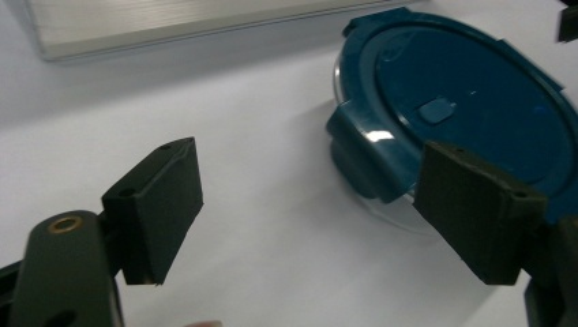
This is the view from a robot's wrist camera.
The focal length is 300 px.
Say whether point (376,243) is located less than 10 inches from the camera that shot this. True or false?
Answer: True
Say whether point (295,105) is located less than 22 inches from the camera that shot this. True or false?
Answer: True
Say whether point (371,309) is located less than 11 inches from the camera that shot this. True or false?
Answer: True
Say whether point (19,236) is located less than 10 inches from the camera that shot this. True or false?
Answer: True
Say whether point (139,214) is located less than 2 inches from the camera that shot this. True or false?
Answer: False
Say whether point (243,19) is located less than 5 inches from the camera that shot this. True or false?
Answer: False
